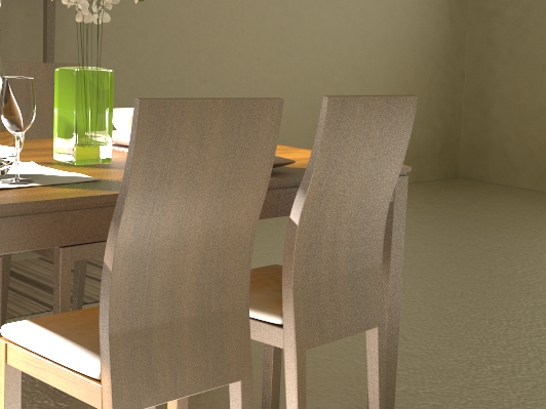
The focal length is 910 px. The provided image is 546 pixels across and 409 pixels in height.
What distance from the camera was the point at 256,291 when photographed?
2415mm

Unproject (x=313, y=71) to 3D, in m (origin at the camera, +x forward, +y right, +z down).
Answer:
(6.77, 0.30, -1.00)

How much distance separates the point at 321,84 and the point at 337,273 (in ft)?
15.2

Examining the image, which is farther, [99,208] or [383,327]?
[383,327]

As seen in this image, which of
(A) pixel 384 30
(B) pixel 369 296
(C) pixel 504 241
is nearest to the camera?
(B) pixel 369 296

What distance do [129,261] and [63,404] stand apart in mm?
1241

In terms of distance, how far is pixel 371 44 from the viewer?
7.15 m

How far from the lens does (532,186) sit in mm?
7637

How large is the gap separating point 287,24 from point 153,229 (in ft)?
16.1

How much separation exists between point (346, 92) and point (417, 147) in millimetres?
1035

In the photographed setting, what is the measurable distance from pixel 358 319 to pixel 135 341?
0.73 metres

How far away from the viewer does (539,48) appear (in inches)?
294

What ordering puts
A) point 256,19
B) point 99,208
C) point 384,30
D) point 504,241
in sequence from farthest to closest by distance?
point 384,30
point 256,19
point 504,241
point 99,208

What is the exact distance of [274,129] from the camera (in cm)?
192

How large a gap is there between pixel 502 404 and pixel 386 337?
0.53 m

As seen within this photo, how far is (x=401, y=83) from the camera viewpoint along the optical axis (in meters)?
7.47

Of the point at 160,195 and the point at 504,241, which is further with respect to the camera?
the point at 504,241

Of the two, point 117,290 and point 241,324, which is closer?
point 117,290

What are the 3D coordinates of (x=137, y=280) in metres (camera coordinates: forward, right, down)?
(1.84, -0.27, 0.15)

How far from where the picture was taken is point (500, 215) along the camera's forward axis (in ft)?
21.0

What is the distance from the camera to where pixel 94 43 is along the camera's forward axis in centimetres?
552

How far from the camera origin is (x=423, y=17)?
24.7ft

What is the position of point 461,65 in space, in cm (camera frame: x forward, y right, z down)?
(799, 168, -125)
